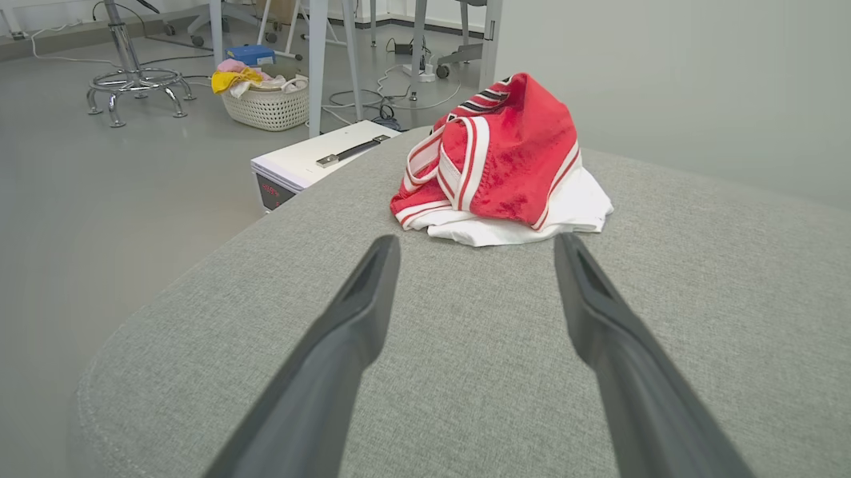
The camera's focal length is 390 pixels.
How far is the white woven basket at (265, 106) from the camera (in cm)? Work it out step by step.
Actual size ≈ 13.4 cm
Endpoints: (265, 90), (267, 130)
Size in the image = √((267 − 265)² + (130 − 90)²) = 40 px
Depth = focal length × actual size / size in the image = 390 × 13.4 / 40 = 130.7 cm
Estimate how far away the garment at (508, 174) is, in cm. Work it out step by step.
Actual size ≈ 15.9 cm
Endpoints: (402, 224), (577, 143)
Size in the image = √((577 − 402)² + (224 − 143)²) = 193 px
Depth = focal length × actual size / size in the image = 390 × 15.9 / 193 = 32.1 cm
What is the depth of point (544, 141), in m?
0.310
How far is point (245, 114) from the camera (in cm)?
127.9
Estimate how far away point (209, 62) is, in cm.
197.0
